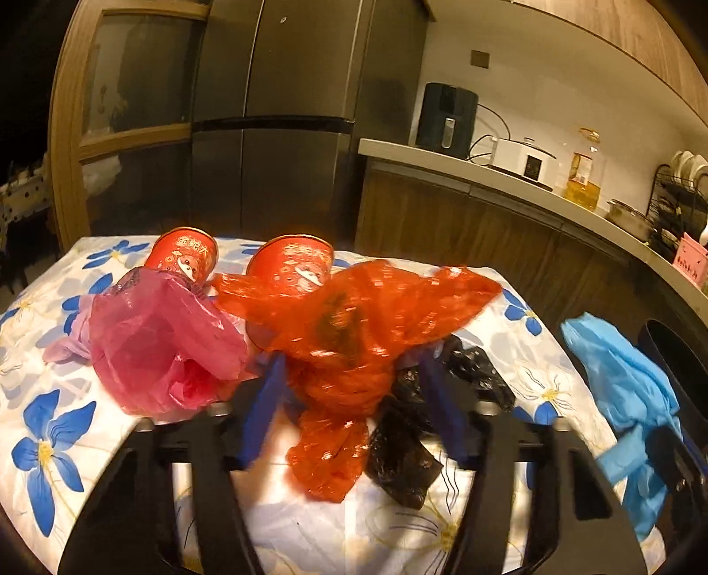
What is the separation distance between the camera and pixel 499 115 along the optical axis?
2.947 feet

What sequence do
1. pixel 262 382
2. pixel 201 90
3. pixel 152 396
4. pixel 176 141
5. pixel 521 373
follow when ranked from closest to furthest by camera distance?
pixel 262 382, pixel 152 396, pixel 521 373, pixel 201 90, pixel 176 141

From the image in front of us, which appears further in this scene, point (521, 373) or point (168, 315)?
point (521, 373)

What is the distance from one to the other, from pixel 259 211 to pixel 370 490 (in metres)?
0.86

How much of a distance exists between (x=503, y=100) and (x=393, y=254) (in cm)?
90.6

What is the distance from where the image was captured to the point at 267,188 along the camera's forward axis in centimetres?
77.8

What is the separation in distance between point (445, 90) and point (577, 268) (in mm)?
774

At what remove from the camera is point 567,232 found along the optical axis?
57.5 centimetres

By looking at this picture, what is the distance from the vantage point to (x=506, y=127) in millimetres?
908

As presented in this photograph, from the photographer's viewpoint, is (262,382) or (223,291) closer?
(262,382)

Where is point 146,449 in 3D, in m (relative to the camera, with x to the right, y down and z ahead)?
(-0.060, 0.047, 0.052)

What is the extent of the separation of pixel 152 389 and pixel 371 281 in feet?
0.43

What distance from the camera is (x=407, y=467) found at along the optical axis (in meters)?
0.12

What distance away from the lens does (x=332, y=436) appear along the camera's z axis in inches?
4.31

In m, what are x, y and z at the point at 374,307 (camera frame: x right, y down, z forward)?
(0.009, 0.007, 0.110)

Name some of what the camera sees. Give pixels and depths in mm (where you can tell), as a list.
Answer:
- pink bag [155, 345]: 108 mm
- knotted orange-red plastic bag [354, 327]: 107 mm
- flowered tablecloth [52, 425]
- crumpled black bag [398, 451]: 127 mm

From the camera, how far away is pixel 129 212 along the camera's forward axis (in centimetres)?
80.2

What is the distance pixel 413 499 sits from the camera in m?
0.11
